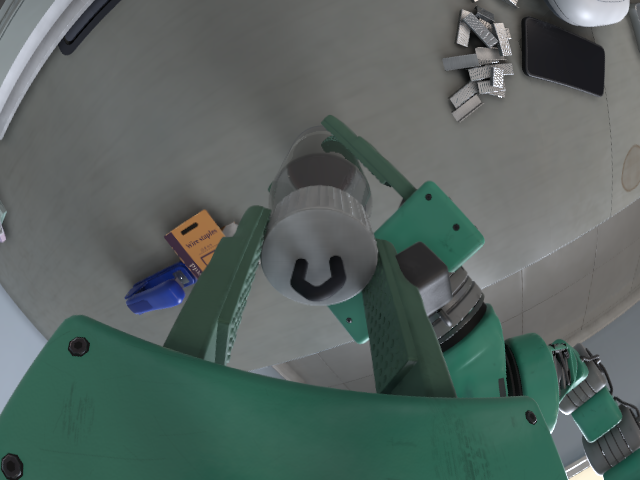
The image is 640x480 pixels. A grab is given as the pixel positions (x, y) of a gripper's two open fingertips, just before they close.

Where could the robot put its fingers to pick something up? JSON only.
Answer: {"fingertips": [[565, 24], [565, 94]]}

